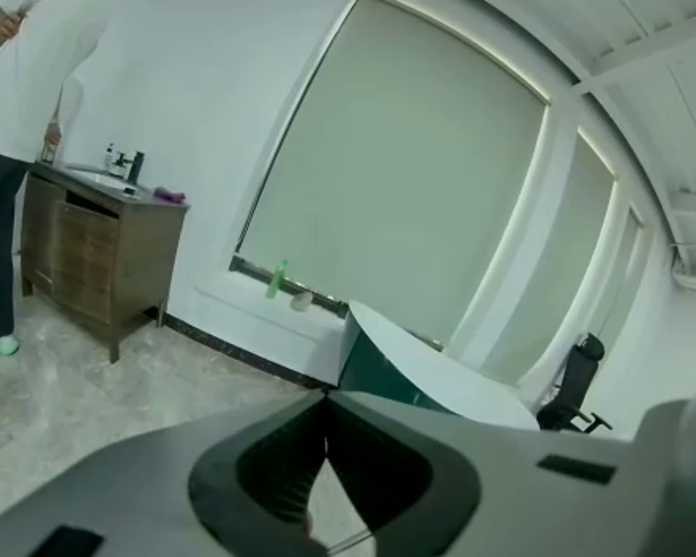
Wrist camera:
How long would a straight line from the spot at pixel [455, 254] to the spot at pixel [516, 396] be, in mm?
Approximately 1508 millimeters.
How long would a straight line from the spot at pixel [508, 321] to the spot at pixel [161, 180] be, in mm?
Approximately 2509 millimeters.
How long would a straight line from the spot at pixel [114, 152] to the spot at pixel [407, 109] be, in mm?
Approximately 1832 millimeters.
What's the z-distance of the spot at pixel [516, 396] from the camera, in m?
Depth: 1.831 meters.
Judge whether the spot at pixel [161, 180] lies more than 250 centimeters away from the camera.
nope
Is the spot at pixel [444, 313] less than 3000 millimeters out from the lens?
yep
